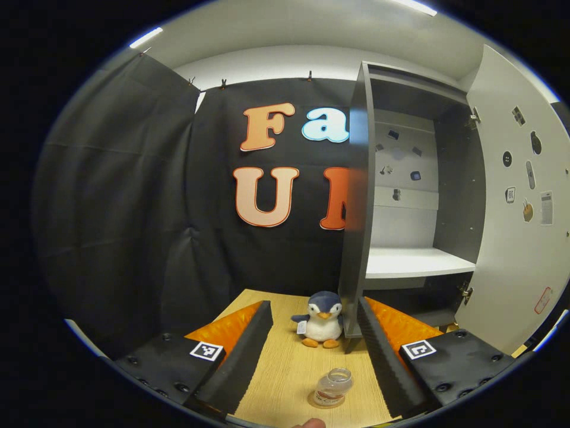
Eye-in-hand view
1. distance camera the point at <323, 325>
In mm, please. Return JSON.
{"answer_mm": 468}
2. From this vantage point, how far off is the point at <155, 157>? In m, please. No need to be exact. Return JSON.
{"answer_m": 0.72}
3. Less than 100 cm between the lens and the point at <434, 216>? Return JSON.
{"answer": true}
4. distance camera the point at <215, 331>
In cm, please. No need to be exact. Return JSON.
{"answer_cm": 9}
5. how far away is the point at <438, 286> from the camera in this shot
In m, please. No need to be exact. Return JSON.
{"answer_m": 0.46}
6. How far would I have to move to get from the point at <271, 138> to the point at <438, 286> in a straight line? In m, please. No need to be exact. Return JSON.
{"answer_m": 1.04}
